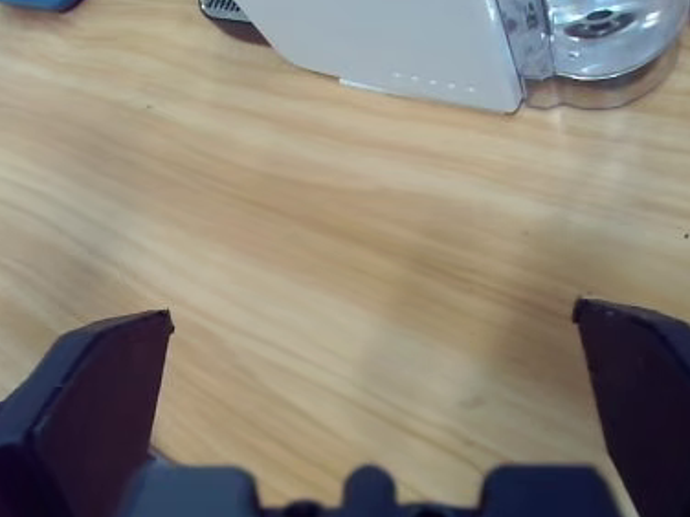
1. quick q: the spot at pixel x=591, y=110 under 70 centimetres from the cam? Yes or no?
Yes.
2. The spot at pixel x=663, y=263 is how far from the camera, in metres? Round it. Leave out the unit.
0.25
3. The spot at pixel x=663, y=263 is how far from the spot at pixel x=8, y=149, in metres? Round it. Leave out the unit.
0.56
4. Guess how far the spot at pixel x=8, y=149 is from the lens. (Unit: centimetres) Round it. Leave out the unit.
54
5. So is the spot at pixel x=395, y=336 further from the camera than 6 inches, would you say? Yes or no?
Yes.
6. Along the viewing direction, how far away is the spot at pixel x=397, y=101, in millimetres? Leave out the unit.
353
